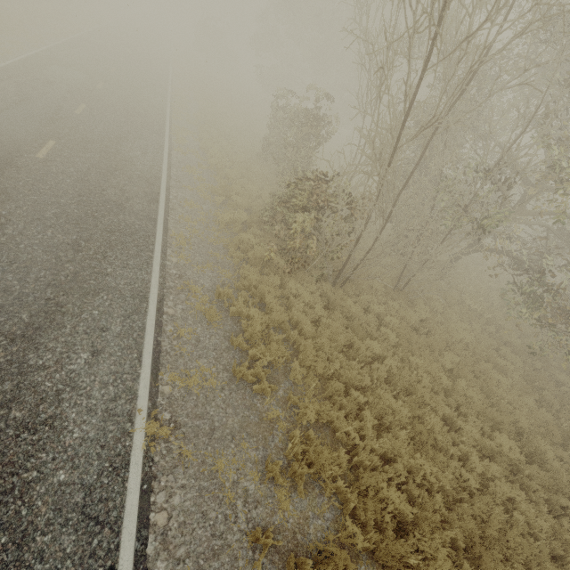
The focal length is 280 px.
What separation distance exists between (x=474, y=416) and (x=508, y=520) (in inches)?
91.5

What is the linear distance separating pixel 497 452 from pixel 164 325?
9.18 metres

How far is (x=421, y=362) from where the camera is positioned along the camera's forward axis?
28.6 feet

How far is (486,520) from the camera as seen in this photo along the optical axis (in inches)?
249

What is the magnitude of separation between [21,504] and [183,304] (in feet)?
14.3

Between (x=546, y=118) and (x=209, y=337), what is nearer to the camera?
(x=209, y=337)

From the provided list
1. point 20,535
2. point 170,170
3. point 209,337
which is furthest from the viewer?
point 170,170

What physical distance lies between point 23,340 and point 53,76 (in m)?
16.8

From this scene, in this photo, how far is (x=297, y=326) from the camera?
8.44 m

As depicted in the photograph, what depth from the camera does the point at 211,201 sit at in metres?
11.8

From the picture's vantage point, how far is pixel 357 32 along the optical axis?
28031 mm

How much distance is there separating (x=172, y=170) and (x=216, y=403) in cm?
1057

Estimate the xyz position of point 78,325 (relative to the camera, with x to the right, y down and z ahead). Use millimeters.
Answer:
(-4013, 789, 5547)

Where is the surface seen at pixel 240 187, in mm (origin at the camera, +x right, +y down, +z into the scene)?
(-1972, -4363, 12750)

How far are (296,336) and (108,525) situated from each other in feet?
16.8

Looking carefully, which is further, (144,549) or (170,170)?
(170,170)

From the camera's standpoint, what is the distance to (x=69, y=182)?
8.66m

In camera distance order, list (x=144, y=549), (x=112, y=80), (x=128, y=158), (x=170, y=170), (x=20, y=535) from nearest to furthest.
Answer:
(x=20, y=535)
(x=144, y=549)
(x=128, y=158)
(x=170, y=170)
(x=112, y=80)

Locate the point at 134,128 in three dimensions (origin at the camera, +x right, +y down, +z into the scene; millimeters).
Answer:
(-7225, -7481, 13641)

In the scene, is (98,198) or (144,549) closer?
(144,549)

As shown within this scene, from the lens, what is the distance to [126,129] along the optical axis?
13211mm
